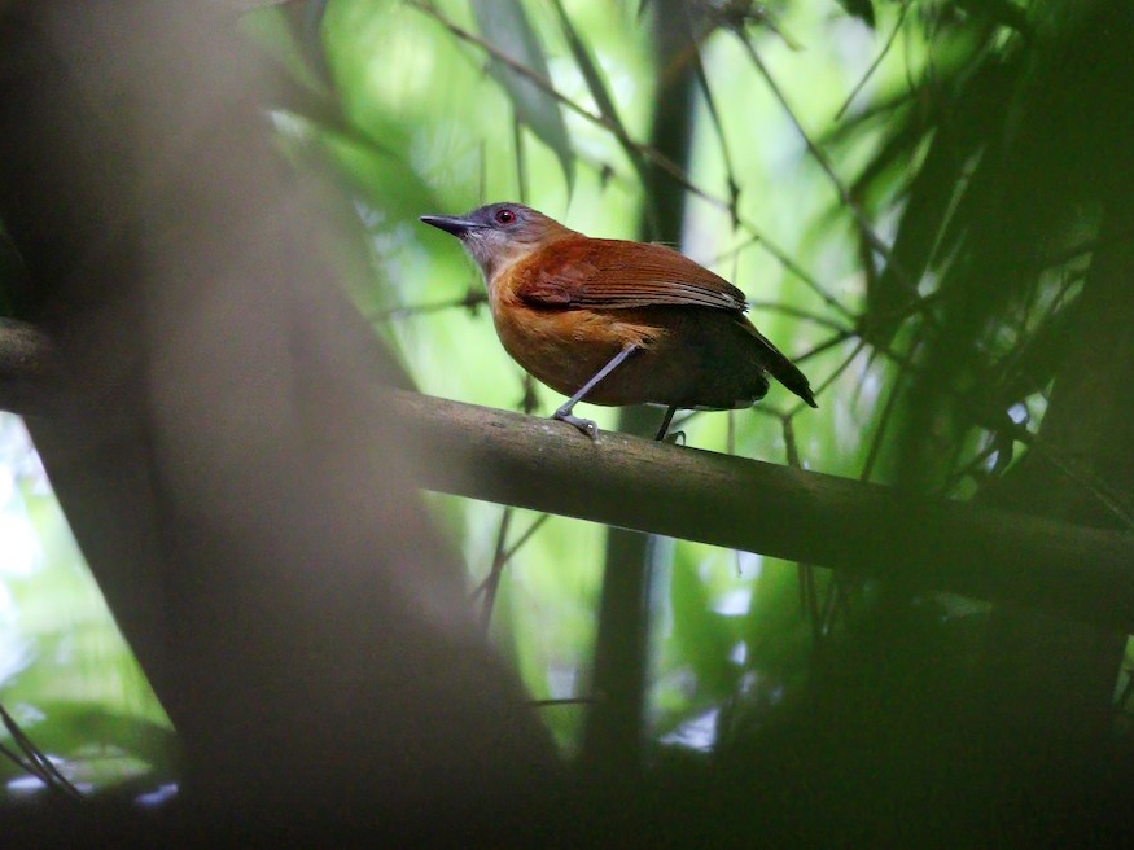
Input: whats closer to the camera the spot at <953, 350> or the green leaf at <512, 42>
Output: spot at <953, 350>
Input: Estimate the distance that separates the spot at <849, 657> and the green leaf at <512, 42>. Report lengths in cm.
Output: 37.5
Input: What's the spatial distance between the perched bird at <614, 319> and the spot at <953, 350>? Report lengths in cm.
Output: 29.2
